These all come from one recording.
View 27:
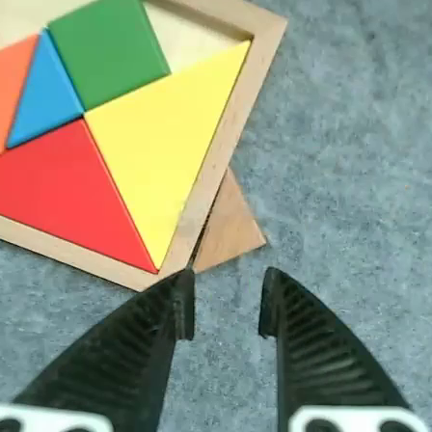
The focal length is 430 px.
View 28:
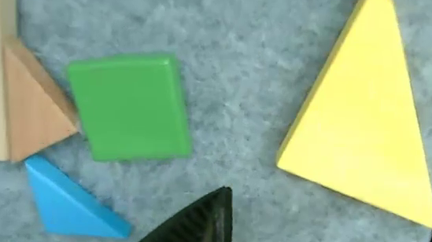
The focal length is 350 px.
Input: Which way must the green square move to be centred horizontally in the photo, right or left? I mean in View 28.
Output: right
